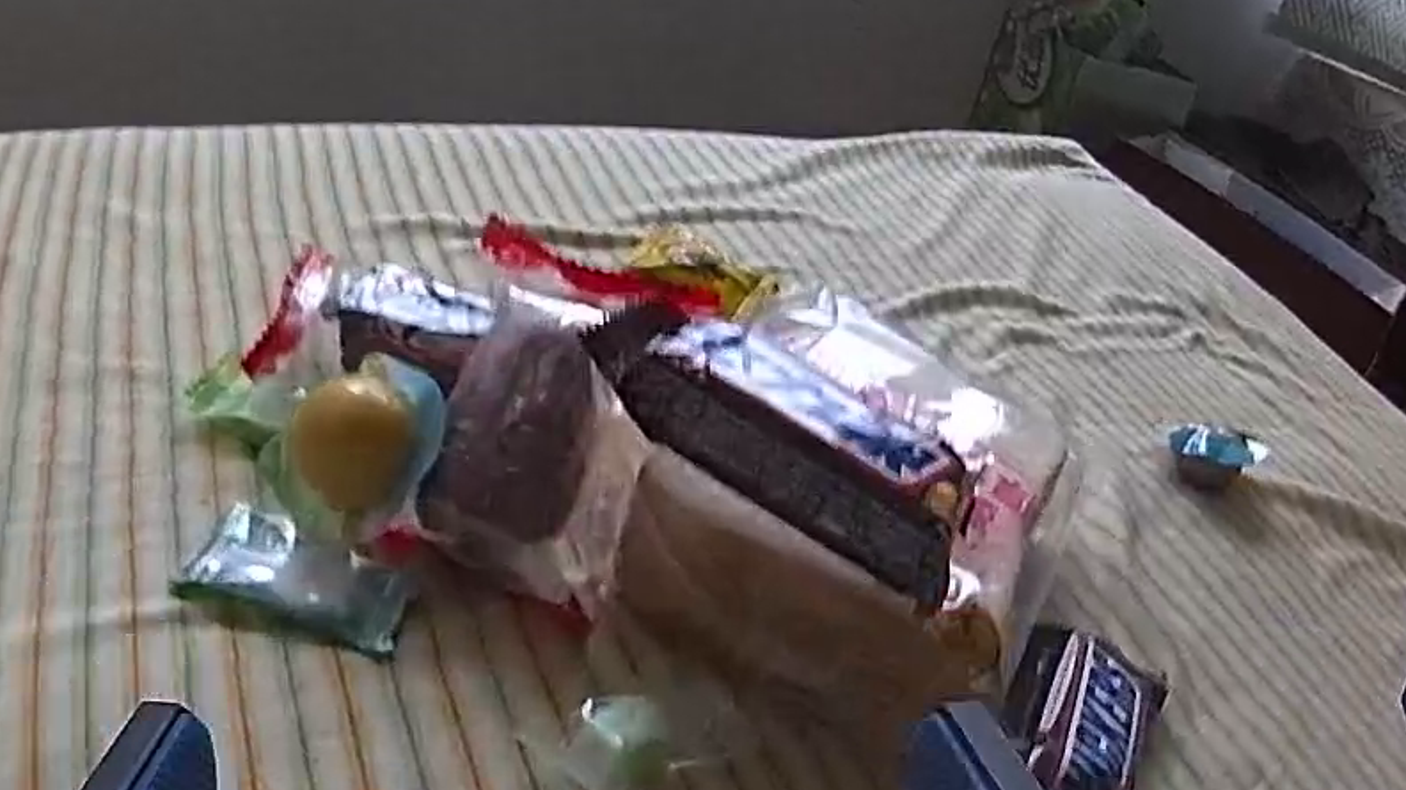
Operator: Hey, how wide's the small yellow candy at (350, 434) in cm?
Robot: 2.6 centimeters.
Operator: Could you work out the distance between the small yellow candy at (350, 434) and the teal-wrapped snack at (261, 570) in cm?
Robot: 3.2 centimeters.
